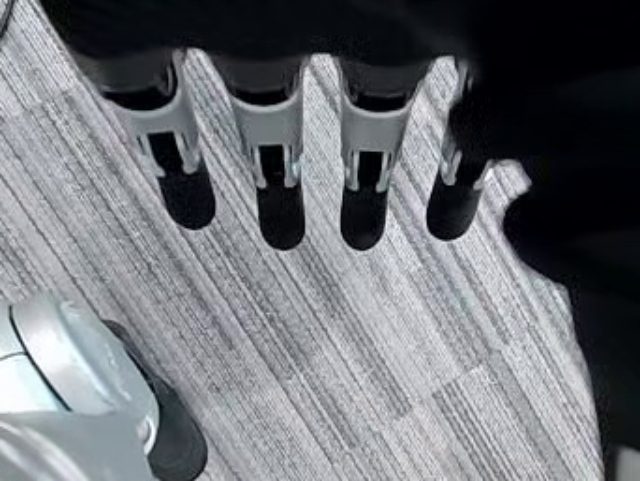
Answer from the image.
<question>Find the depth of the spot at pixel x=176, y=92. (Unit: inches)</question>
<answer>The spot at pixel x=176, y=92 sits about 5.5 in away.</answer>
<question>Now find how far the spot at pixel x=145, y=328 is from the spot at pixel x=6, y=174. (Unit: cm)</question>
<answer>approx 18.9 cm</answer>
